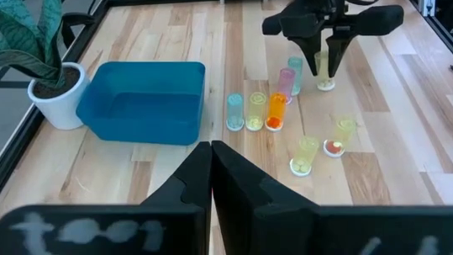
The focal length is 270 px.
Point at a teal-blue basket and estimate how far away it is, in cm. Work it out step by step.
Location: (140, 106)
Opposite edges: (137, 142), (142, 62)
Span in the image = sqrt((142 - 137)**2 + (142 - 62)**2) = 80 px
Real span ~ 13.4 cm
Depth = focal length * real span / span in the image = 270 * 13.4 / 80 = 45.2 cm
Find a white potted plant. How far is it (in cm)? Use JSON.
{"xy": [64, 78], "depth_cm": 44.4}
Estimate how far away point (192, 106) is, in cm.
46.2
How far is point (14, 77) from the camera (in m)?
1.99
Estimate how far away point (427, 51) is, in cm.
48.7
